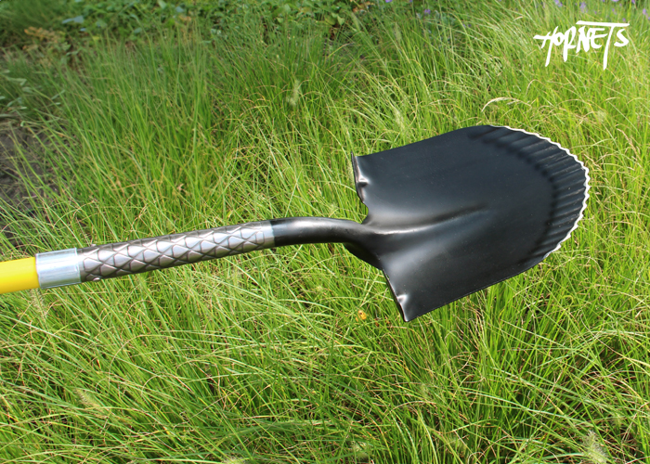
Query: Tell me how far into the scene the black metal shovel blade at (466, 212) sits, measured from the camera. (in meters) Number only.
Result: 0.832
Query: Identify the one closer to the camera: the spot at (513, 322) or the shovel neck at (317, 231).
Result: shovel neck at (317, 231)
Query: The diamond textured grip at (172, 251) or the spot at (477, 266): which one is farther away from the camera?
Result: spot at (477, 266)
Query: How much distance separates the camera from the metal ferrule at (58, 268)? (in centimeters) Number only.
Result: 61.6
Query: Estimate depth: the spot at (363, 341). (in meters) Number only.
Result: 0.919
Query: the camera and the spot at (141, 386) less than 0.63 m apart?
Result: no
